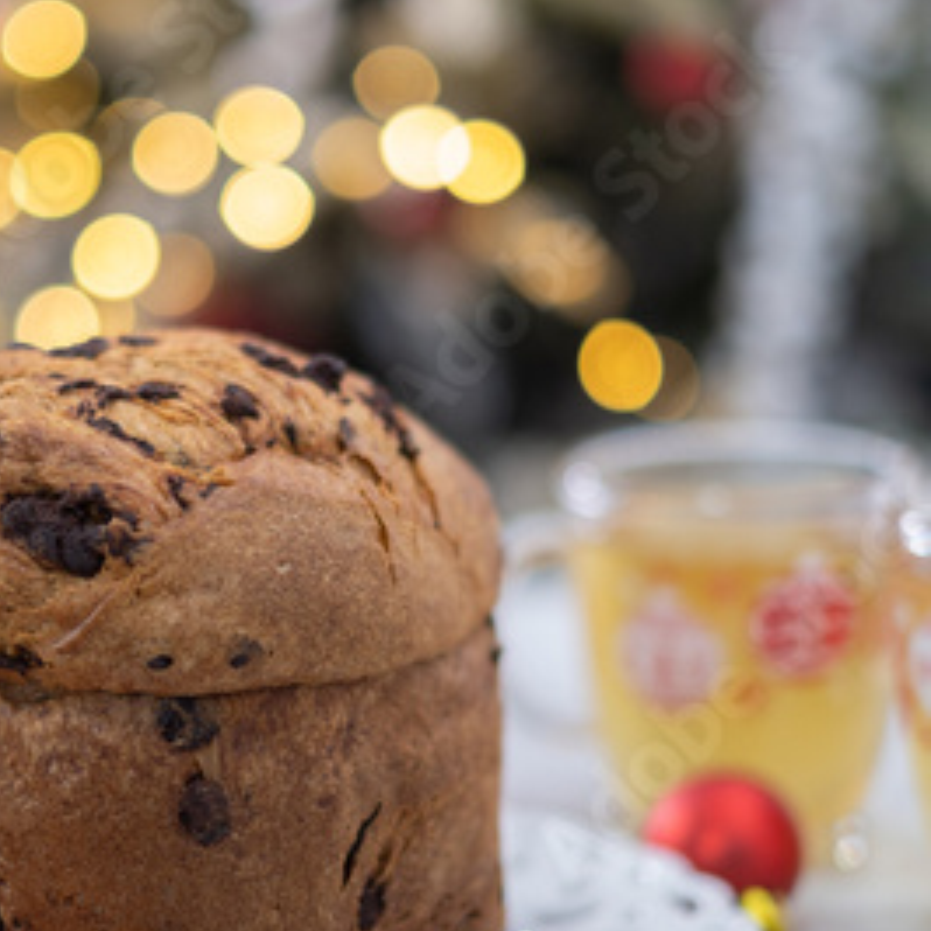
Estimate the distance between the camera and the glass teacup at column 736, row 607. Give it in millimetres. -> 928 mm.
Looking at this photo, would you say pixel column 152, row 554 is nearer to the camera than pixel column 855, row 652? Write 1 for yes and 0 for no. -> 1
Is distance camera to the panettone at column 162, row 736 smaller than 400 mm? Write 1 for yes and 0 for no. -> 0
